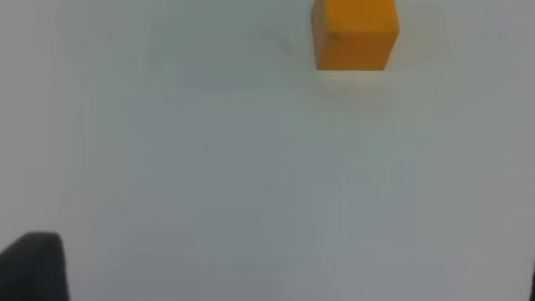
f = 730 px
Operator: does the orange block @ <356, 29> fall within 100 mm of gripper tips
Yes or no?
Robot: No
